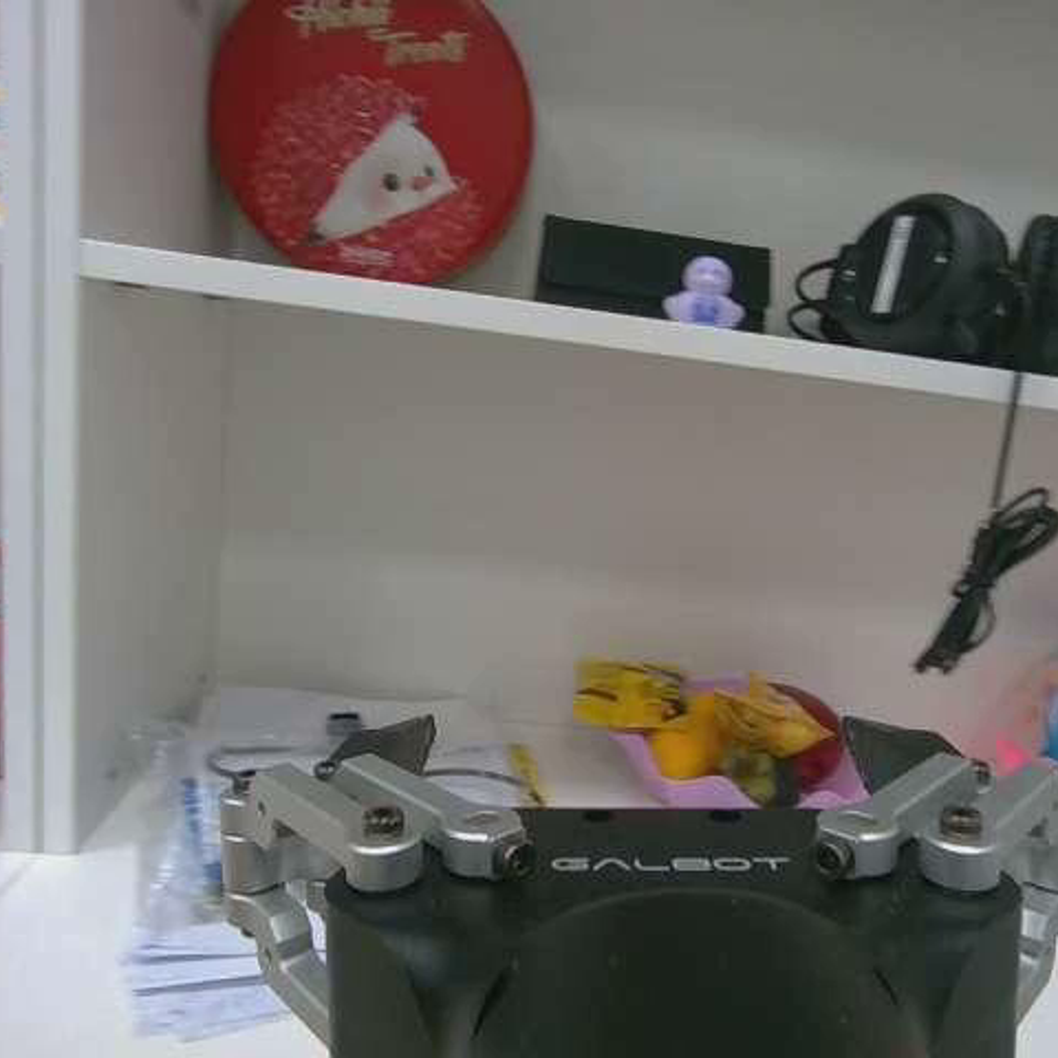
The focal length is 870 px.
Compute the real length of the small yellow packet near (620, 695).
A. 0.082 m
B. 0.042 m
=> A
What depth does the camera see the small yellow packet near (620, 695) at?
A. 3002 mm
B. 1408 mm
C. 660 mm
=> C
